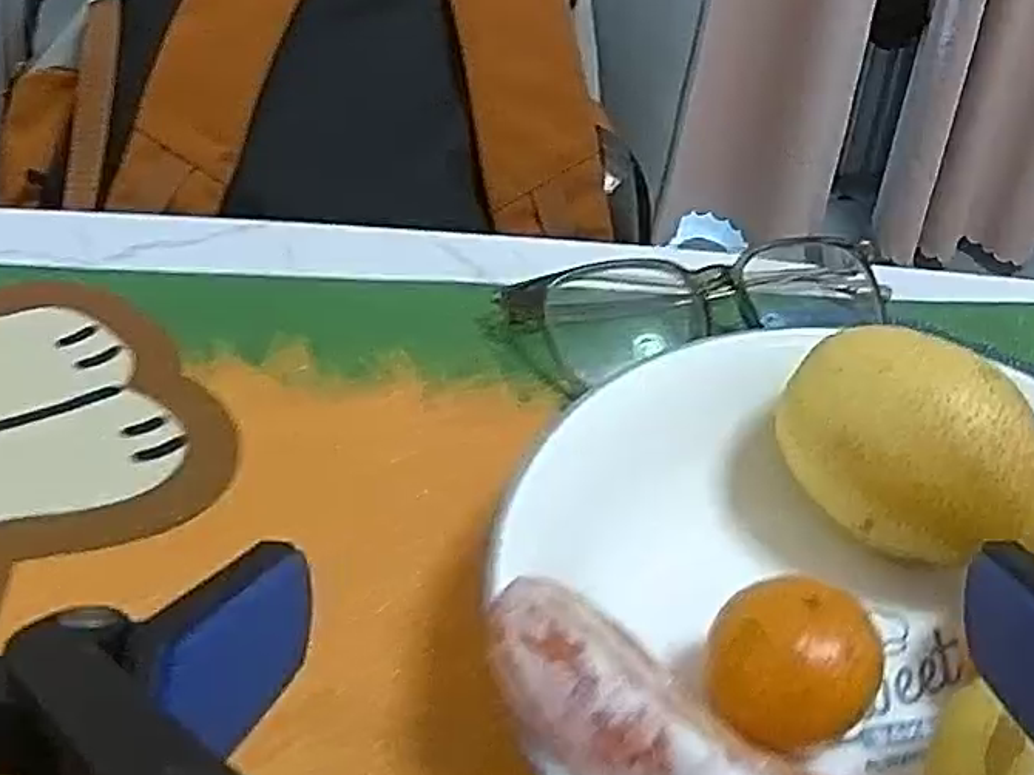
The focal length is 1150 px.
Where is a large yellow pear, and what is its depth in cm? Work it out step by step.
Position in the image: (914, 442)
Edges: (873, 549), (971, 353)
Span in the image = √((971 − 873)² + (549 − 353)²) = 219 px
Actual span ≈ 5.8 cm
Depth = focal length × actual span / span in the image = 1150 × 5.8 / 219 = 30.5 cm
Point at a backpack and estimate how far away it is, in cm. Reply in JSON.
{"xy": [297, 31], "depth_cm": 60.9}
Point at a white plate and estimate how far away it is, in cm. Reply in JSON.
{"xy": [656, 497], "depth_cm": 30.0}
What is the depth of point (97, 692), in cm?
8.3
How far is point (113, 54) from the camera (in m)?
0.590
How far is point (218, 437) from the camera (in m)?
0.324
